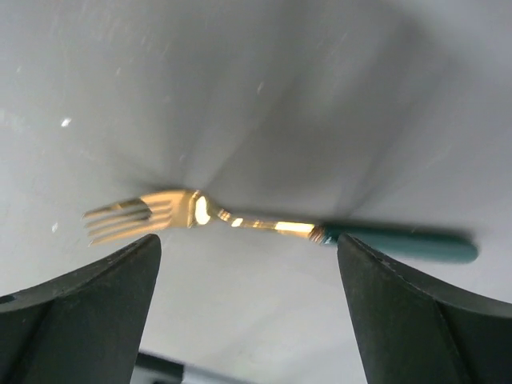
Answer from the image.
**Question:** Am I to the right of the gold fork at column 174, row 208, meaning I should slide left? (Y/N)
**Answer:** Y.

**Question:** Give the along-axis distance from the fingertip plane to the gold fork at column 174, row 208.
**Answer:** Approximately 1.4 centimeters.

